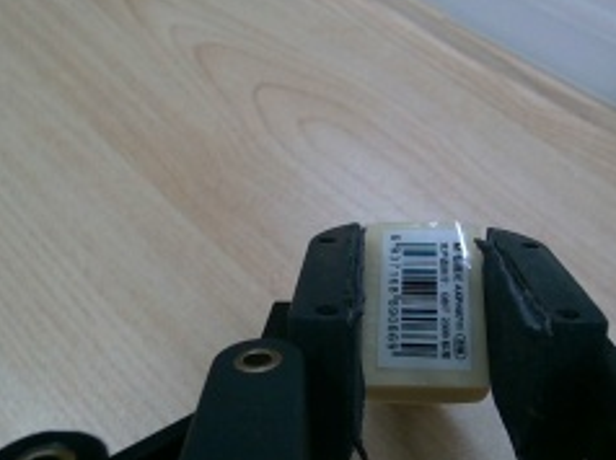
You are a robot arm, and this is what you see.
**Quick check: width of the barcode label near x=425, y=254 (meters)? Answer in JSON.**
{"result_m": 0.015}

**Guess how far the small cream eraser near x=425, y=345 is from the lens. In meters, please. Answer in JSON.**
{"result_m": 0.092}

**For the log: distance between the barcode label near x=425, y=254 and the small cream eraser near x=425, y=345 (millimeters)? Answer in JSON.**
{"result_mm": 17}

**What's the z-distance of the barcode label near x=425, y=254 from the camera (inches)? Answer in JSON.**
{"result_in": 3.9}

